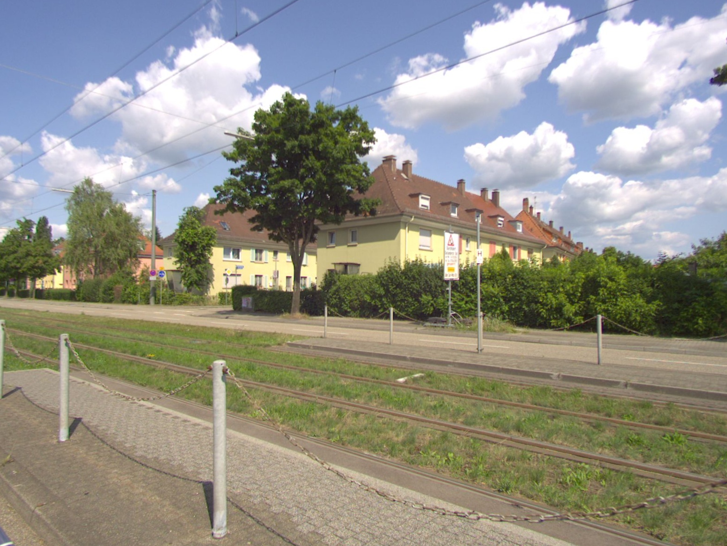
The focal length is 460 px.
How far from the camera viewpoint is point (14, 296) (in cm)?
7607

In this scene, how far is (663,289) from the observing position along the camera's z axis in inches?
691

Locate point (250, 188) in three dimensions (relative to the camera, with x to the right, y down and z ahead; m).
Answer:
(-6.40, -4.67, 26.02)

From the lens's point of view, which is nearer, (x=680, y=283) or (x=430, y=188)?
(x=680, y=283)

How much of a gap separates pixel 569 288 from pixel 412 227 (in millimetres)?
14399

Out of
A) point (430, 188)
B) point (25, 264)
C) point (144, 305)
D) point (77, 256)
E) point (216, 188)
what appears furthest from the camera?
point (25, 264)

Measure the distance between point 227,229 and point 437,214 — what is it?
78.9ft

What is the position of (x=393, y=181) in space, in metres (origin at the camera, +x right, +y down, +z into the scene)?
(2.24, -6.80, 35.62)

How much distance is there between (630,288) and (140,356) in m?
17.0

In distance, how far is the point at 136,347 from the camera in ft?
39.9

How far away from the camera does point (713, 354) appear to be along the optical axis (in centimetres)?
1358

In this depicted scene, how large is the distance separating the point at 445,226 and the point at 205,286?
917 inches

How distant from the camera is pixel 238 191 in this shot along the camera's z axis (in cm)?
2501

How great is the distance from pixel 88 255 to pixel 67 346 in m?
50.3

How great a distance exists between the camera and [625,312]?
17.8 metres

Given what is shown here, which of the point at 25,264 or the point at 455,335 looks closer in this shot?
the point at 455,335

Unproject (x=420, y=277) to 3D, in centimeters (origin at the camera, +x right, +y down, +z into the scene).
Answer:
(289, 23, 2403)

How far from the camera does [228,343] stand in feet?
44.3

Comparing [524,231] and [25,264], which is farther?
[25,264]

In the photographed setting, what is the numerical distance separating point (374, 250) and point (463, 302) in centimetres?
1121

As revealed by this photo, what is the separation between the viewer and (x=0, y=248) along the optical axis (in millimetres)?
73421

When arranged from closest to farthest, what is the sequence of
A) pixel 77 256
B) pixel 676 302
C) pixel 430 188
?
1. pixel 676 302
2. pixel 430 188
3. pixel 77 256

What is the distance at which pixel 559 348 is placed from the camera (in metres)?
15.1
